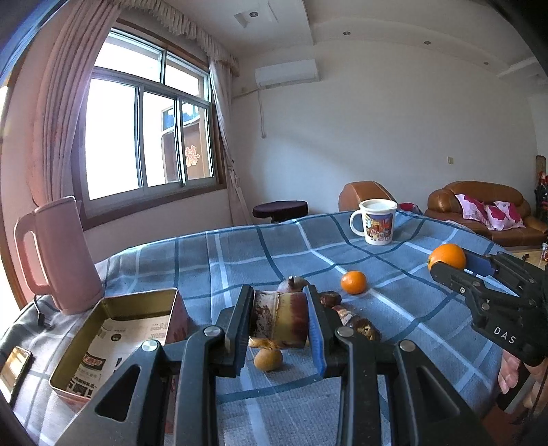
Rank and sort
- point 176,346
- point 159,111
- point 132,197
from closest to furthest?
point 176,346
point 132,197
point 159,111

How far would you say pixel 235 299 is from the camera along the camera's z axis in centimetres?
31.7

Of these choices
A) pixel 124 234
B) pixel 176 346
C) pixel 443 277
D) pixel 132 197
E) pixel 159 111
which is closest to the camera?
pixel 176 346

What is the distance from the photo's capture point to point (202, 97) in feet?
6.823

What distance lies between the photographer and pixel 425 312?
219mm

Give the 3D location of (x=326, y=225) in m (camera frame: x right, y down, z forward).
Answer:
(0.134, -0.028, 0.545)

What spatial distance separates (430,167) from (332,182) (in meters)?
1.372

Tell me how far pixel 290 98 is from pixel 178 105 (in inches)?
55.02

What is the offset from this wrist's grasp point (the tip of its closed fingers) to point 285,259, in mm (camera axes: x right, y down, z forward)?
(21, 16, 327)

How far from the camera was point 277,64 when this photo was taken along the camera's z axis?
6.609 ft

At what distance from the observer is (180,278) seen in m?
0.401

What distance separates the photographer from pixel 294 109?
2313 mm

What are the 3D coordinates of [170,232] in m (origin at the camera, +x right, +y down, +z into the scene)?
(-0.855, -0.037, 1.564)

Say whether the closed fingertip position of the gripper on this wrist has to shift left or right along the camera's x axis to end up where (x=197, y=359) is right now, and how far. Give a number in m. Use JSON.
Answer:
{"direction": "left", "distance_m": 0.027}

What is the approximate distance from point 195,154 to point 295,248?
6.777 ft

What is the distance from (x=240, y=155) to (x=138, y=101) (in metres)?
1.655

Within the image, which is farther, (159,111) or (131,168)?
(159,111)

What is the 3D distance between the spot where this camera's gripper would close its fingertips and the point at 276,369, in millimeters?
115

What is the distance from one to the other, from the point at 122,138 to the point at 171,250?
4.262 ft

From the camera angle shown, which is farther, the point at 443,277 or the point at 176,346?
the point at 443,277

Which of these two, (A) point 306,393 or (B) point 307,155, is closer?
(A) point 306,393

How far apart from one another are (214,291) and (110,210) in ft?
3.720

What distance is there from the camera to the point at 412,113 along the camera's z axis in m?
1.926

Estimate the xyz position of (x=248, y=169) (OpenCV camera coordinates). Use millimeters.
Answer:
(-367, -893, 2705)

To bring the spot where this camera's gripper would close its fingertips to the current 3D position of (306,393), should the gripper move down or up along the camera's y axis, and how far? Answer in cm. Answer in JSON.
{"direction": "down", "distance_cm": 10.8}

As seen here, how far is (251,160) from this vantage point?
2.657 meters

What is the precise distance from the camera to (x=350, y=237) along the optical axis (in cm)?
52.9
